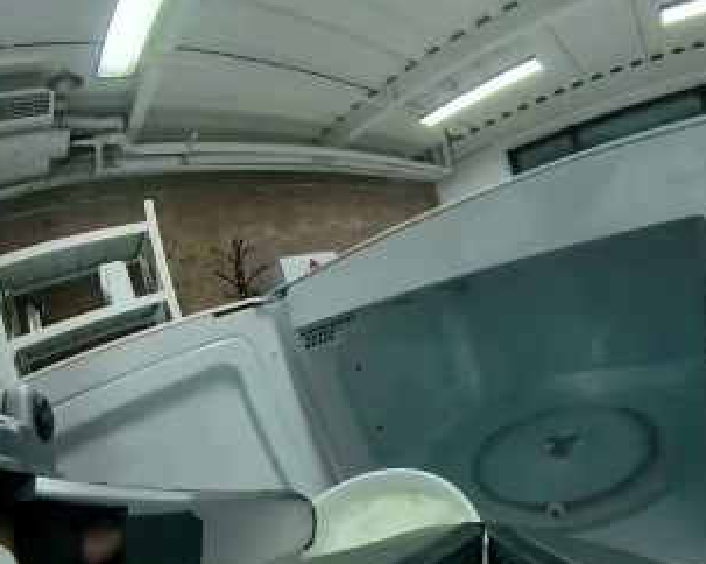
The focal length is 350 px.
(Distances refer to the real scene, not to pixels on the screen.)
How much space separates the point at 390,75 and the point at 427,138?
1.429m

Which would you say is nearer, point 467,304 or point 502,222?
point 502,222

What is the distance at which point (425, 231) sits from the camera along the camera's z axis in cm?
17.9

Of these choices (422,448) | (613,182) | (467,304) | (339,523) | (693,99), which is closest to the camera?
(613,182)

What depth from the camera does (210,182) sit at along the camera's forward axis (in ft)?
10.708

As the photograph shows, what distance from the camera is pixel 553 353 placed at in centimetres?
38.4

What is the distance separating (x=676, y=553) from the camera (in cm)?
9.2

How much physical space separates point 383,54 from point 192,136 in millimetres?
1556

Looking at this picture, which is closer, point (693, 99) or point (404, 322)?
point (404, 322)

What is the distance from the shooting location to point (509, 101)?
12.316ft

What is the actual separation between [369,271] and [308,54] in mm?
2971

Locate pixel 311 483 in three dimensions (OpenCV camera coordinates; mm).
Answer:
(-43, 159, 270)

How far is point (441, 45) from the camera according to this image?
2728 mm

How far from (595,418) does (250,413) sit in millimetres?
316

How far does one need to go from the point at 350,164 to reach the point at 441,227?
3.924 m

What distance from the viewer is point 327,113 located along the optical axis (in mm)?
3531

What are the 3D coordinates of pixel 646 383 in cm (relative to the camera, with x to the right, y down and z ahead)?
(32.0, 10.4, 28.8)

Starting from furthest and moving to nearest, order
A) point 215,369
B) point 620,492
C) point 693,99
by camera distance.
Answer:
point 693,99 → point 215,369 → point 620,492

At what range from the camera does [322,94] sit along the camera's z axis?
10.515 feet

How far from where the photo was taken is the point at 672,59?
258.1 cm

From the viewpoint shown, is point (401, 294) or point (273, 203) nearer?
point (401, 294)

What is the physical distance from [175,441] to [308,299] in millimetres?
139

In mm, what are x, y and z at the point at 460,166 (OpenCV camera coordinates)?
(1384, -1638, 4783)
